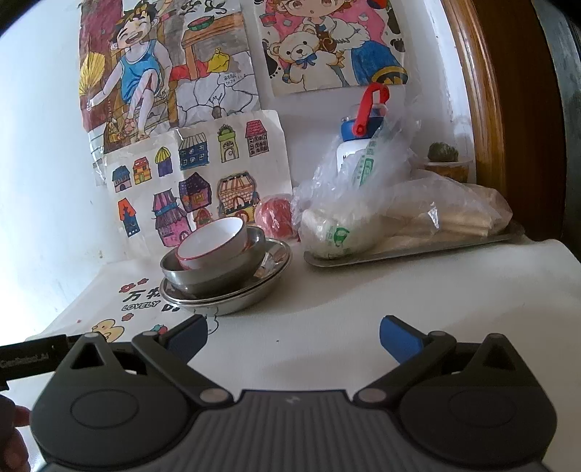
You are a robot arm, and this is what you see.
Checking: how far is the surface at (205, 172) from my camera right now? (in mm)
Somewhere near 466 millimetres.
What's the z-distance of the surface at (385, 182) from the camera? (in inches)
The surface at (385, 182) sits about 11.5 inches away.
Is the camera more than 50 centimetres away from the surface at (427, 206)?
No
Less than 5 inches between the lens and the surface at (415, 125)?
No
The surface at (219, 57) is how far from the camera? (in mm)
380 millimetres from the camera.
